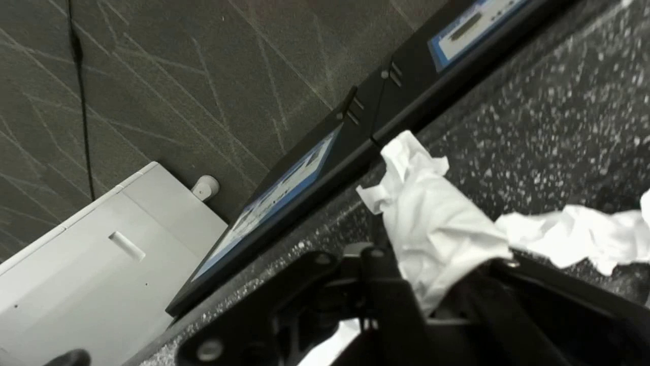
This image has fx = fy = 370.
Estimate depth: point column 472, row 57.
A) 370.5 centimeters B) 77.1 centimeters C) 35.2 centimeters D) 169.0 centimeters
C) 35.2 centimeters
Need depth of point column 339, row 211 from the camera.
A) 36.2 centimeters B) 24.0 centimeters
B) 24.0 centimeters
Let me know the depth of point column 50, row 161.
A) 141.1 centimeters B) 305.0 centimeters C) 65.3 centimeters D) 659.2 centimeters
A) 141.1 centimeters
Is point column 427, row 78 nearer than 90 centimeters to the camera or not?
A) No B) Yes
B) Yes
Could you estimate how far point column 148, row 54 is from the camera?
A) 114.4 centimeters B) 248.9 centimeters C) 367.2 centimeters D) 168.7 centimeters
A) 114.4 centimeters
Point column 577, row 50 or point column 200, row 171, farther from camera?
A) point column 200, row 171 B) point column 577, row 50
A) point column 200, row 171
